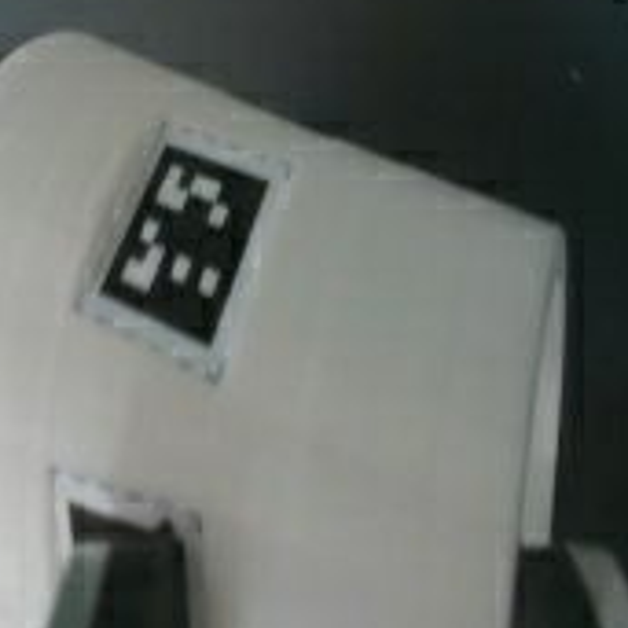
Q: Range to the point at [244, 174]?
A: Close to 9.4 centimetres.
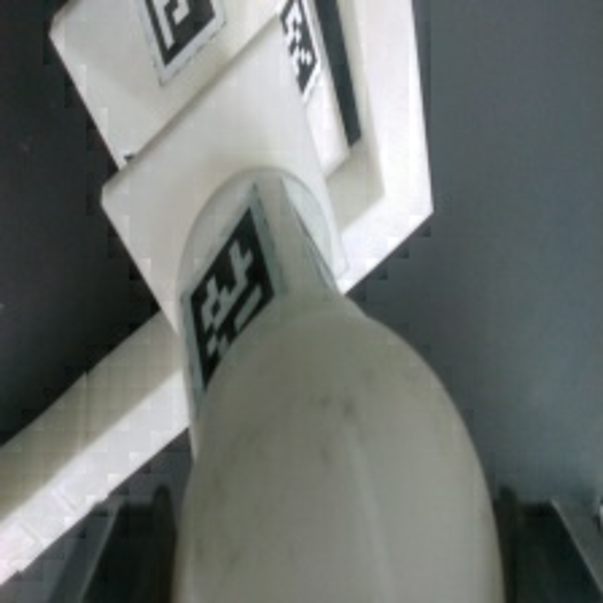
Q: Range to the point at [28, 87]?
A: Close to 16.1 centimetres.
